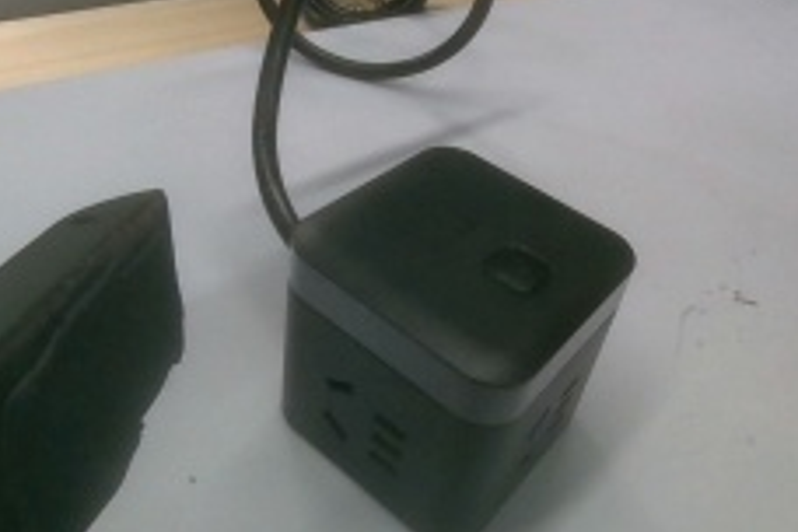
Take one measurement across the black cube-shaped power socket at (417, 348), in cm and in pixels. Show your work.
Physical size ~ 7.9 cm
Edges: (348, 474), (513, 177)
Size in the image = sqrt((513 - 348)**2 + (474 - 177)**2) = 340 px
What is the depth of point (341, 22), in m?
0.390
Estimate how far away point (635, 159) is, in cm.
31.3
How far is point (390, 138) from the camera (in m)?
0.297
